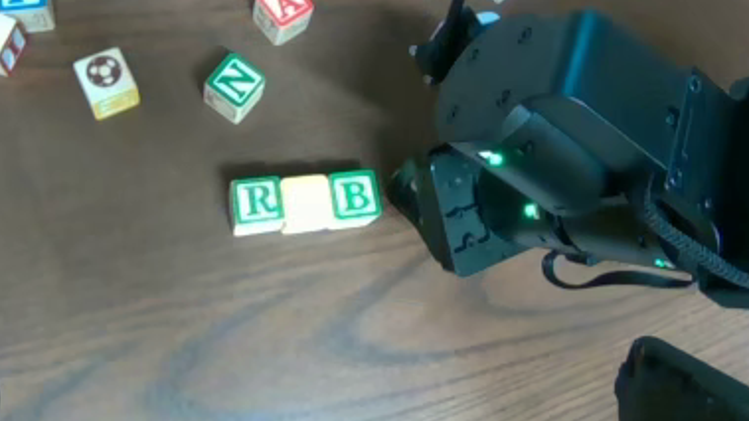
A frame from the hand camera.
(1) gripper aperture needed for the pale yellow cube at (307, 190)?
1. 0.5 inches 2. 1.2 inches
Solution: 2. 1.2 inches
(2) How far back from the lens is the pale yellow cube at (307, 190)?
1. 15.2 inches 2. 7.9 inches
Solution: 1. 15.2 inches
